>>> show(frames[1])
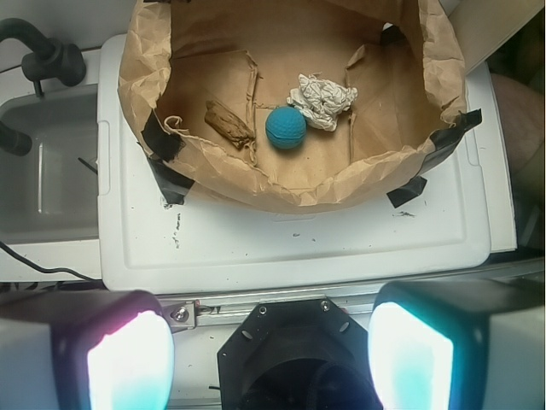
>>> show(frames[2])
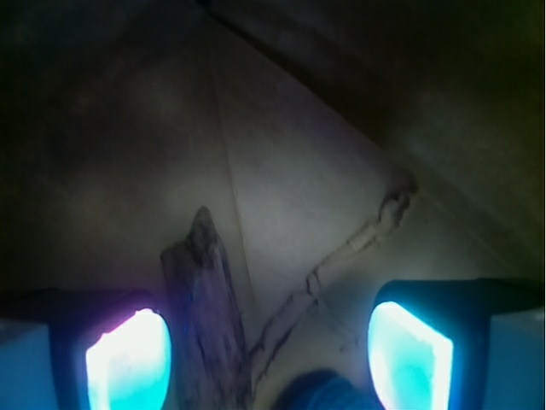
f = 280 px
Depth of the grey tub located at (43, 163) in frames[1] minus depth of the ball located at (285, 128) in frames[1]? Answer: It's 8.4 cm farther away.
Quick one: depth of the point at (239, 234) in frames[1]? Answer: Roughly 29.1 cm from the viewpoint.
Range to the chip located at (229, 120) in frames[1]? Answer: Looks like 27.9 cm.
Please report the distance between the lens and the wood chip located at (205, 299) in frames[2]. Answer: Depth: 9.8 cm.
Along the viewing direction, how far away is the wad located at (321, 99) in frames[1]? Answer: 27.1 cm, roughly.
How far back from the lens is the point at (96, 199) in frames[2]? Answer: Looks like 9.3 cm.
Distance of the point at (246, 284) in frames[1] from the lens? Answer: Around 28.6 cm.
